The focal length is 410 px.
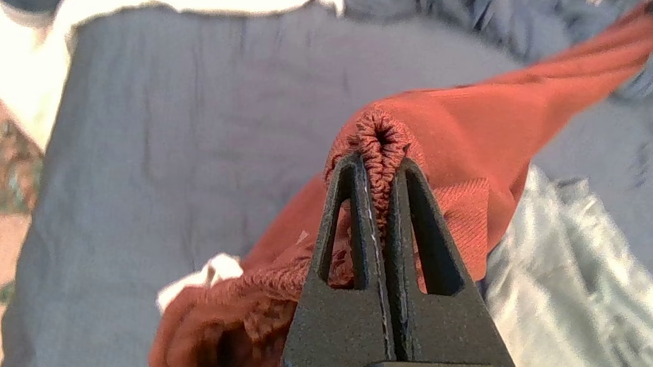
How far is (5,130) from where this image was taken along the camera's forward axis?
3.601 feet

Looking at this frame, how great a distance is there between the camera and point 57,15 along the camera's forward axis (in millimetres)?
702

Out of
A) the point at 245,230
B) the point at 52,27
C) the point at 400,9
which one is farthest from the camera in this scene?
the point at 400,9

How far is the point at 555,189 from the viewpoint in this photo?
805 millimetres

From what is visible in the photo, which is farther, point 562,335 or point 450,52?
point 450,52

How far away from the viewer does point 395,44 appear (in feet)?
2.918

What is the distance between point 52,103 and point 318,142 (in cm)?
59.2

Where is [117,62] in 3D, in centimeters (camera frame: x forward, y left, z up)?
(63.7, 32.3, 18.6)

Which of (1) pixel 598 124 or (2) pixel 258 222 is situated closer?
(2) pixel 258 222

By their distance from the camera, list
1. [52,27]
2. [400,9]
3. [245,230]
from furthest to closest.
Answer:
[400,9] > [52,27] > [245,230]

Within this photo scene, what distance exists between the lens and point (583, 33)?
1087 mm

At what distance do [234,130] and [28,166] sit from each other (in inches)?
27.53

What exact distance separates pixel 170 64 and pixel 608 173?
97.4cm

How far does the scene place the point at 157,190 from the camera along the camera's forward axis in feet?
1.838

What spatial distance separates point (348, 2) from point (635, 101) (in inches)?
35.68

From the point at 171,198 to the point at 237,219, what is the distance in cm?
9.2

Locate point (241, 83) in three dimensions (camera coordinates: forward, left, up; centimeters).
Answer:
(69.3, 14.2, 16.8)

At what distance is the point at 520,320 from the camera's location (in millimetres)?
614

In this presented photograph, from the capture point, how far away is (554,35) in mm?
1069

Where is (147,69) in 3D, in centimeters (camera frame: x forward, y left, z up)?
(64.5, 28.0, 17.9)

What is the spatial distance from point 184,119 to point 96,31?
218 mm

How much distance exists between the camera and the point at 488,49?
1.019 metres

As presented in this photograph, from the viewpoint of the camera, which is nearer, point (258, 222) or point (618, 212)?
point (258, 222)
